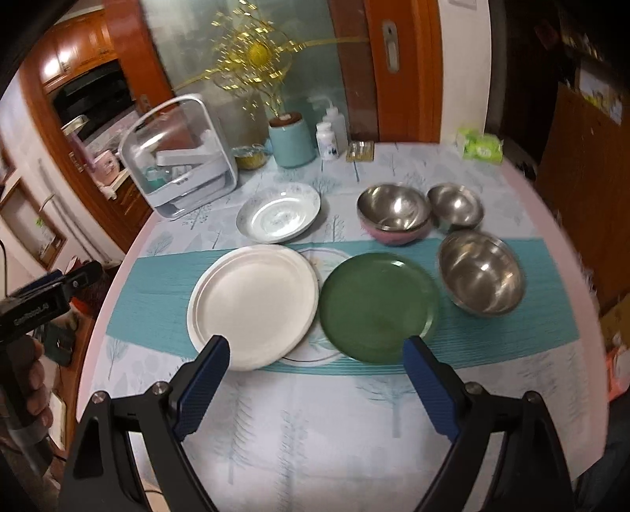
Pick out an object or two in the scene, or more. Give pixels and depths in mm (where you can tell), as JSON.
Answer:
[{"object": "teal canister", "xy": [291, 138], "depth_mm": 533}, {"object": "large white plate", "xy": [252, 303], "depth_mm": 378}, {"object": "clear plate", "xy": [327, 260]}, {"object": "green tissue pack", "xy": [482, 144], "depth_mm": 487}, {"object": "pink bowl", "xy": [394, 211], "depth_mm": 390}, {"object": "patterned plate", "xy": [280, 213], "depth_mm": 487}]

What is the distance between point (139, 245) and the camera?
1.819 ft

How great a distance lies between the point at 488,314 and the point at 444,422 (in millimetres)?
244

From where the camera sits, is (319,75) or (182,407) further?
(319,75)

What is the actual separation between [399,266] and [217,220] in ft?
1.37

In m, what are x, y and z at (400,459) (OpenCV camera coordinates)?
(0.101, 0.226, 0.210)

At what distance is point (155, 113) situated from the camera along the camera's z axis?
0.41 meters

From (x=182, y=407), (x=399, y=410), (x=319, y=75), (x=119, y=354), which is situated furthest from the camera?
(x=319, y=75)

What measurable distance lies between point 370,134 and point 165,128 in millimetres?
581

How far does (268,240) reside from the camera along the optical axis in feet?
1.40

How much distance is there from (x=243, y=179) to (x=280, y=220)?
0.830ft

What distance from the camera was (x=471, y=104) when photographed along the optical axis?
456 mm

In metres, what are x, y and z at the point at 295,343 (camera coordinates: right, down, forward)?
(-0.028, 0.100, 0.323)

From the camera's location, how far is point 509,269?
11.16 inches

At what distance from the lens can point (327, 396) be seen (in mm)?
277

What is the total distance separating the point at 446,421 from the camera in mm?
68

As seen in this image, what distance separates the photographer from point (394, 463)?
0.685ft

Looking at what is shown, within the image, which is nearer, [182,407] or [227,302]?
[182,407]
